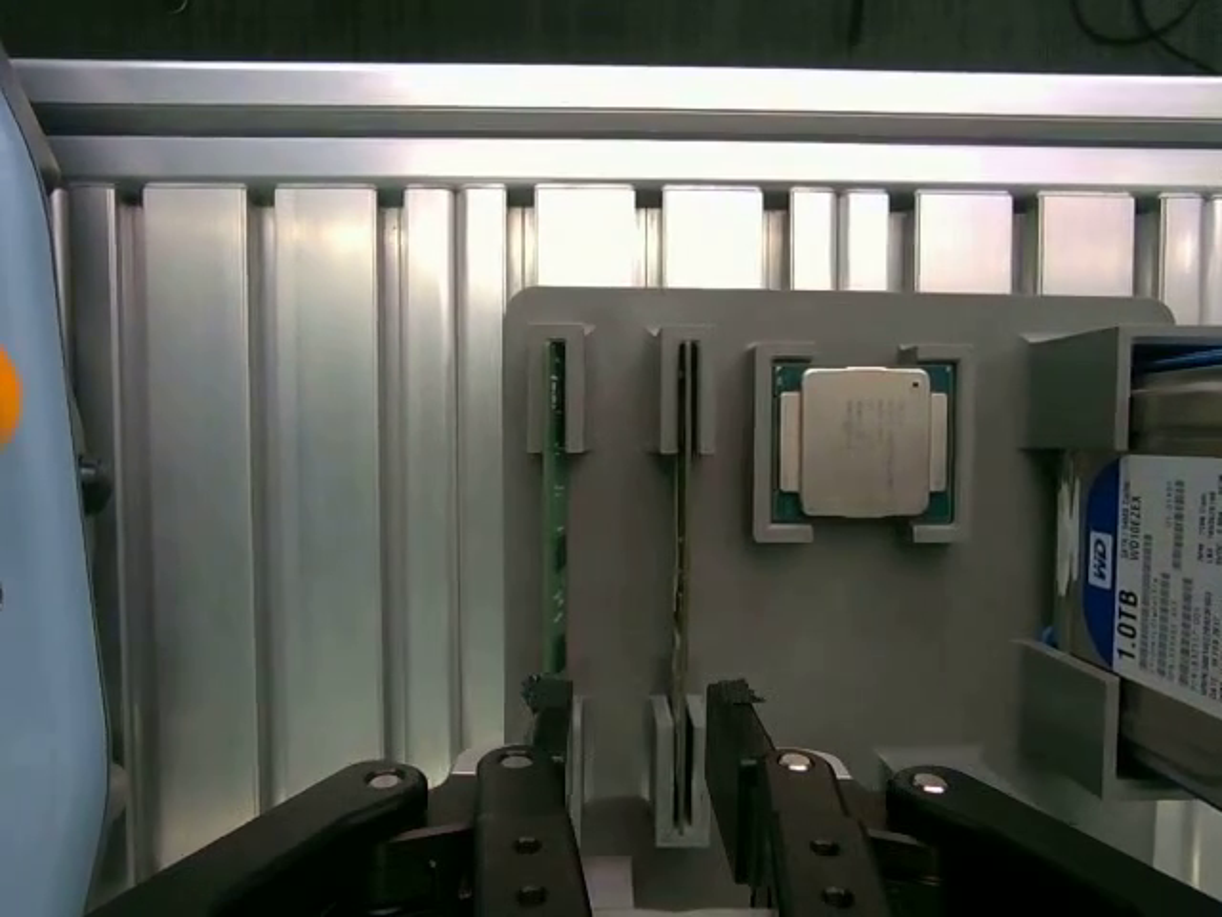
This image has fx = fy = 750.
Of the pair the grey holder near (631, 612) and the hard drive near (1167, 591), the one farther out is the grey holder.
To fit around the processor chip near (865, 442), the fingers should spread 3.7 cm.
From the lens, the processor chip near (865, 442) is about 21.6 cm away.
